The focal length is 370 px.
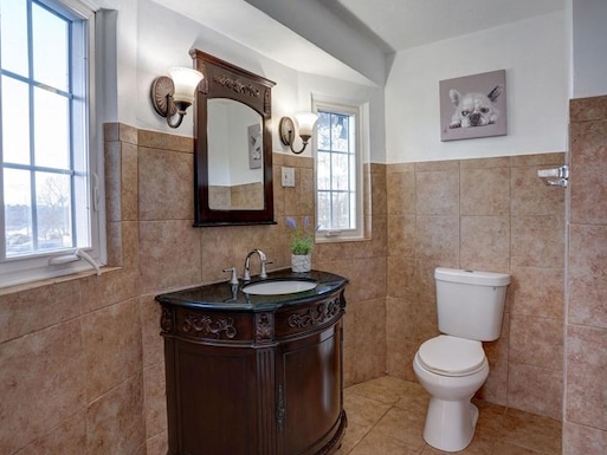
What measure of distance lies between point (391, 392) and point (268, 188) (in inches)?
65.6

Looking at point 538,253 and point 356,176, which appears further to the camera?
point 356,176

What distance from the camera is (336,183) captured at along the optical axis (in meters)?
2.66

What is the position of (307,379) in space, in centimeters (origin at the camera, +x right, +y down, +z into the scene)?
(2, 69, 168)

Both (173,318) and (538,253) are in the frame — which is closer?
(173,318)

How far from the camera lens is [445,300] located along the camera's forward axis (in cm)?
233

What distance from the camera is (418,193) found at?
2620mm

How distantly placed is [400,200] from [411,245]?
13.5 inches

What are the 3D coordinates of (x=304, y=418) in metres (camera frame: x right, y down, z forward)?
(0.01, 0.86, 1.68)

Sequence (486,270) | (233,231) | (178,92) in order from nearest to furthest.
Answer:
(178,92) < (233,231) < (486,270)

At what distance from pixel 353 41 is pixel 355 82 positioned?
30cm

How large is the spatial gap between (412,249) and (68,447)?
7.16ft

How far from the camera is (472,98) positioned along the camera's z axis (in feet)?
7.75

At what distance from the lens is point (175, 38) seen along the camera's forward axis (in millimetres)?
1705

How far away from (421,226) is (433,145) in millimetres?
576

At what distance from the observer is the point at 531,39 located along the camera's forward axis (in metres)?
2.17

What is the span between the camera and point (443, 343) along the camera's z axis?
219cm

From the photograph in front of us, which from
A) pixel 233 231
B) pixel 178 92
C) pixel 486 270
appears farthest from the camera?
pixel 486 270

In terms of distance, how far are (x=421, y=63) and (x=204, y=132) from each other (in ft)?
5.51

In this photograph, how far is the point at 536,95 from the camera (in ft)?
7.12

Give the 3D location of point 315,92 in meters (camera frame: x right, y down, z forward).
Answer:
(0.08, -0.92, 2.47)

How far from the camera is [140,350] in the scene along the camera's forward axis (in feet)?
5.35

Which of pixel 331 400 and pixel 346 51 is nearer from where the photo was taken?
pixel 331 400
